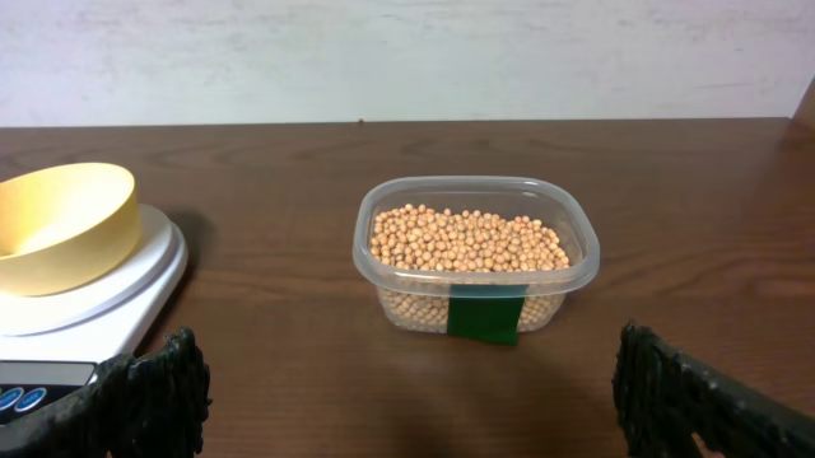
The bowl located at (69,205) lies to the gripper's left.
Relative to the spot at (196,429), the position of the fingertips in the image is higher.
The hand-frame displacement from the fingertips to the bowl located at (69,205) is 10.6 inches to the left, 2.0 inches down and 9.2 inches forward.
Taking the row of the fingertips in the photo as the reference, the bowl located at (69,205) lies above it.
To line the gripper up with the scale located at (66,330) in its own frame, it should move 9.1 inches to the left and 4.3 inches down.
